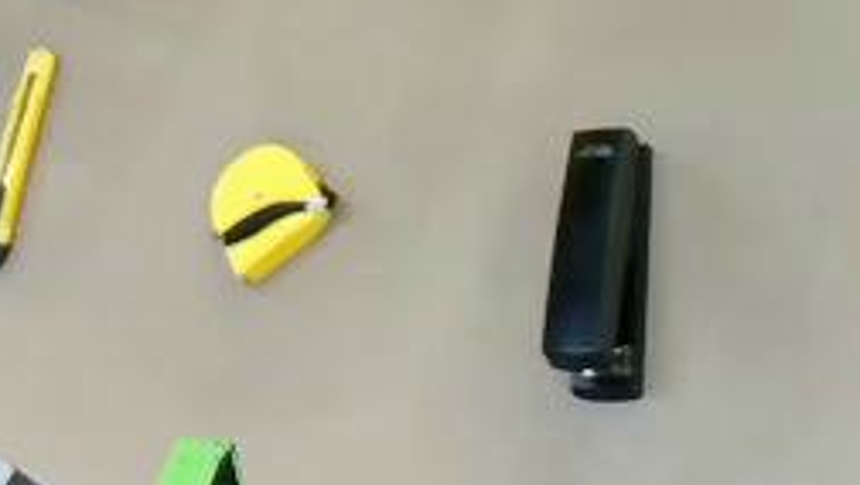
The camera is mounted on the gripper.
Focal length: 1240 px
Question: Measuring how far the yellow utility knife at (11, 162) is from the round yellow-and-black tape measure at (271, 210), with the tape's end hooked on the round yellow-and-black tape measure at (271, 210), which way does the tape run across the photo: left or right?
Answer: Left.

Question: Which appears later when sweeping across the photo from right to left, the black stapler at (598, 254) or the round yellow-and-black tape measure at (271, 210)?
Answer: The round yellow-and-black tape measure.

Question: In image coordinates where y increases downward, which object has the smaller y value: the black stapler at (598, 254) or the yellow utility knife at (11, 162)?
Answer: The yellow utility knife.

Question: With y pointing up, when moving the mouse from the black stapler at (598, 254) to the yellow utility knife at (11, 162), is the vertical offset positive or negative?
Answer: Positive.

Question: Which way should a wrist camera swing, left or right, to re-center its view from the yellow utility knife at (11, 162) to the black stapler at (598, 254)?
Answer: Right.

